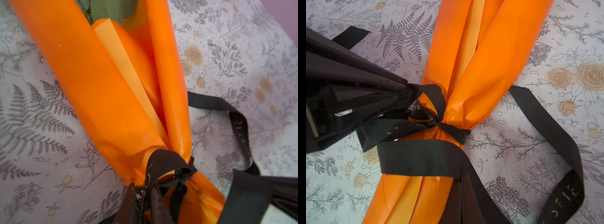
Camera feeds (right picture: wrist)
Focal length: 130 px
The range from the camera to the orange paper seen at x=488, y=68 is 12 centimetres.
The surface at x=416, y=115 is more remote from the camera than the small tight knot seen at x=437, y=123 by 2 centimetres.
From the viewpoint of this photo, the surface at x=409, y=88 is 13 centimetres away.
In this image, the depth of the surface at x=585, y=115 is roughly 15 centimetres.
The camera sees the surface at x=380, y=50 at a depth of 23 centimetres.
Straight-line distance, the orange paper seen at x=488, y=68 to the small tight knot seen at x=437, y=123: 7 centimetres.
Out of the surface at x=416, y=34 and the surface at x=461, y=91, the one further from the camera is the surface at x=416, y=34.
